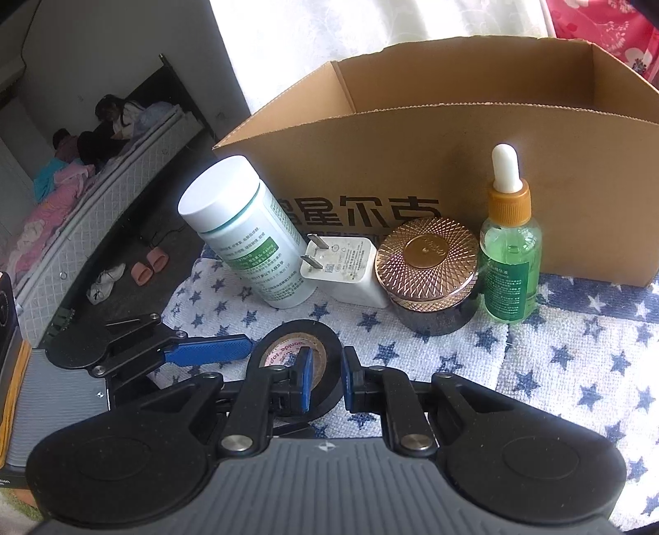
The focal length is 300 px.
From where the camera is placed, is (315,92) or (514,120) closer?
(514,120)

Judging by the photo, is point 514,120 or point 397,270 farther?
point 397,270

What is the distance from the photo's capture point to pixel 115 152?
1.760m

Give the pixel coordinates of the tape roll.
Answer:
(293, 349)

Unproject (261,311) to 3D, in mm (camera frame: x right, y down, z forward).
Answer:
(-52, 24, 237)

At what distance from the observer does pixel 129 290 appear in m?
1.426

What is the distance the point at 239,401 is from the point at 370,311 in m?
0.136

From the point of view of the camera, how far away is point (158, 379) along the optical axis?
0.755 ft

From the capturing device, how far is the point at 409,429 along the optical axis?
61mm

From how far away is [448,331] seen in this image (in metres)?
0.163

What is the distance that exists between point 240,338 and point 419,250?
0.124 meters

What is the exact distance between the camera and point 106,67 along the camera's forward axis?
5.256 feet

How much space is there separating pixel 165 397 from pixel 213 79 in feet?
7.402

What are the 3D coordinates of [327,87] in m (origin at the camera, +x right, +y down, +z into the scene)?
(0.000, -0.219, 0.299)

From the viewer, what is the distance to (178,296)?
29.2cm

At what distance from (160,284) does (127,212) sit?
0.647m

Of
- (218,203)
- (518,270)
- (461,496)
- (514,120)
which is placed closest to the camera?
(461,496)

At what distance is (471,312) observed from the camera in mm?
161
